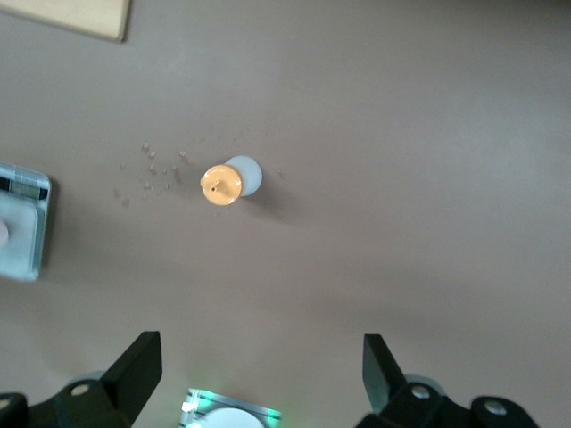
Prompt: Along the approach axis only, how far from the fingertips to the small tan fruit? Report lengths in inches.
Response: Small tan fruit not found

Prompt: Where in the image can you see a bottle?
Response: <229, 183>

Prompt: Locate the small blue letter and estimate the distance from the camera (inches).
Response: No small blue letter in this image

